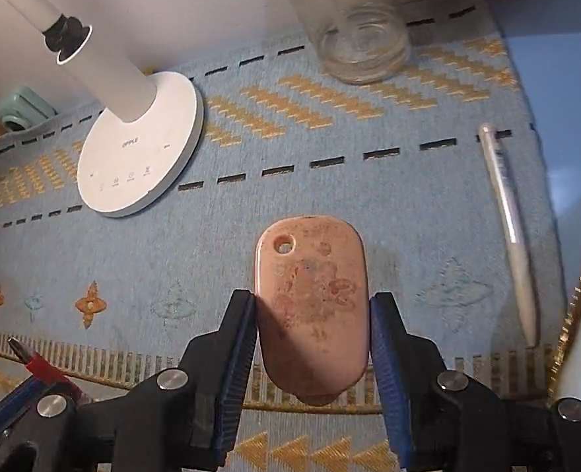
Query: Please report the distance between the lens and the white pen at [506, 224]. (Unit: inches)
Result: 8.5
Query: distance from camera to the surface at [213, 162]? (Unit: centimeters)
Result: 33.2
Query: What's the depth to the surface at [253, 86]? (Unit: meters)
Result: 0.345
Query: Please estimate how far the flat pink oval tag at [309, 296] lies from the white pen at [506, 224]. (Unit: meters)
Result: 0.157
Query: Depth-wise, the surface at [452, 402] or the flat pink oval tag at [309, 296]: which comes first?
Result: surface at [452, 402]
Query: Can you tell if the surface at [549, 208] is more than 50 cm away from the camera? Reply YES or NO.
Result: NO.
